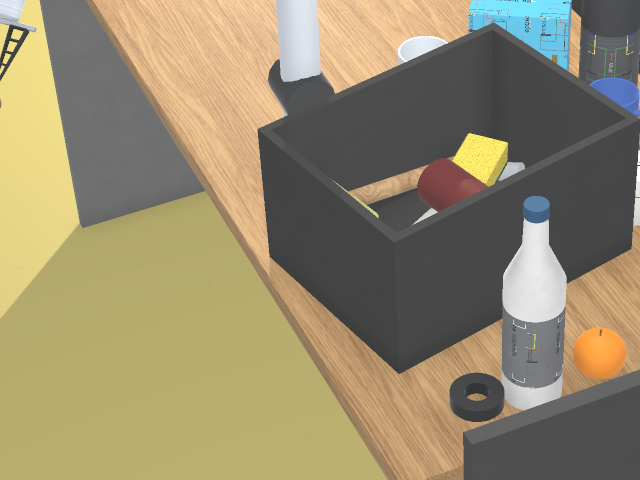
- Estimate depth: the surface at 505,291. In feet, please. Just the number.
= 7.1
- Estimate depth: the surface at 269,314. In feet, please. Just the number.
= 11.8
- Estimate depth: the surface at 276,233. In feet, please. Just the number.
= 8.1
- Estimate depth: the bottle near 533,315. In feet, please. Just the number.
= 7.1
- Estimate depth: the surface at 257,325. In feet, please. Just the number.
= 11.7
